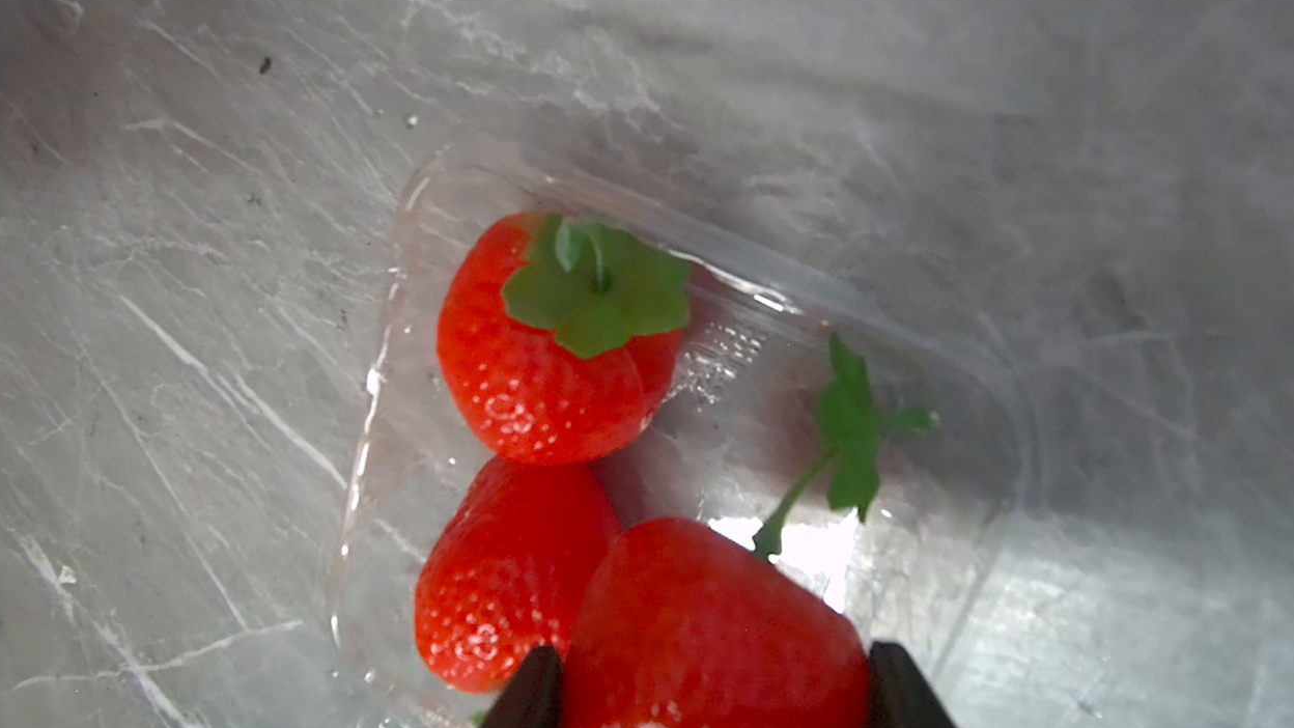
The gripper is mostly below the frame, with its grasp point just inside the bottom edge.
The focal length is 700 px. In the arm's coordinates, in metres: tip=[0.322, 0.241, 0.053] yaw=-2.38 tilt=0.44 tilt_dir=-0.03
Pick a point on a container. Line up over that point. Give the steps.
Container: pixel (727, 444)
Spot straight below the gripper: (721, 682)
Offset right in the picture ≈ -0.012 m
Offset up in the picture ≈ 0.016 m
Picture right, in the arm's axes = (cos(yaw), sin(yaw)) = (cos(-2.38), sin(-2.38)) = (-0.724, -0.690)
Picture up, in the arm's axes = (-sin(yaw), cos(yaw)) = (0.690, -0.724)
Move = offset right × picture right + offset up × picture up = -0.012 × (-0.724, -0.690) + 0.016 × (0.690, -0.724) = (0.020, -0.003) m
Goal = tip + move = (0.322, 0.241) + (0.020, -0.003) = (0.342, 0.238) m
Distance to move = √(0.020² + (-0.003)²) = 0.02022 m
Lined up before the move (within 0.02 m)? 0.02022 ≥ 0.02, so no
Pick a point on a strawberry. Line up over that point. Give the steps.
Strawberry: pixel (567, 302)
Spot straight below the gripper: (721, 682)
Offset right in the picture ≈ -0.027 m
Offset up in the picture ≈ 0.046 m
Picture right, in the arm's axes = (cos(yaw), sin(yaw)) = (cos(-2.38), sin(-2.38)) = (-0.724, -0.690)
Picture up, in the arm's axes = (-sin(yaw), cos(yaw)) = (0.690, -0.724)
Move = offset right × picture right + offset up × picture up = -0.027 × (-0.724, -0.690) + 0.046 × (0.690, -0.724) = (0.051, -0.015) m
Goal = tip + move = (0.322, 0.241) + (0.051, -0.015) = (0.373, 0.226) m
Distance to move = √(0.051² + (-0.015)²) = 0.053 m
Lined up before the move (within 0.02 m)? 0.053 ≥ 0.02, so no
